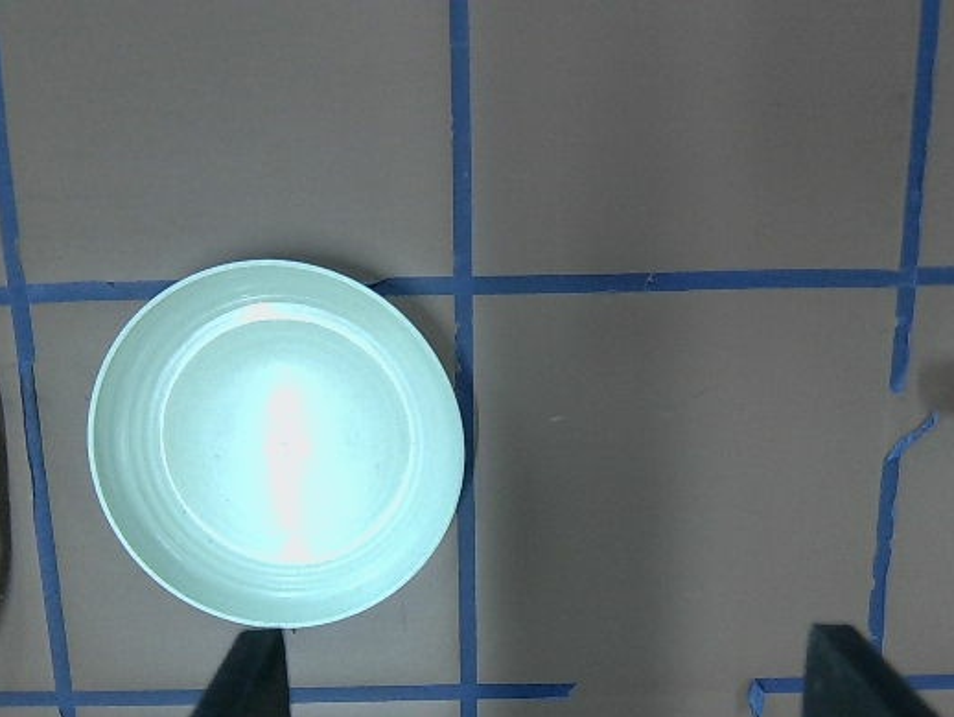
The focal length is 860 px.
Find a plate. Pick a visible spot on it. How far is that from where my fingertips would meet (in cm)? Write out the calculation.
Where the fingertips would meet: at (544, 648), depth ≈ 15.9 cm
Plate: at (277, 432), depth ≈ 47.0 cm
Forward = object depth − fingertip depth = 47.0 − 15.9 = 31.1 cm
Right of the fingertips ≈ -12.4 cm
Down from the fingertips ≈ -4.2 cm
Total distance = √(forward² + right² + down²) = √(31.1² + (-12.4)² + (-4.2)²) = 33.7 cm
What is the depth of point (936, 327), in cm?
46.8
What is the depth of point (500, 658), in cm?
50.5
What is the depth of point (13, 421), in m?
0.472
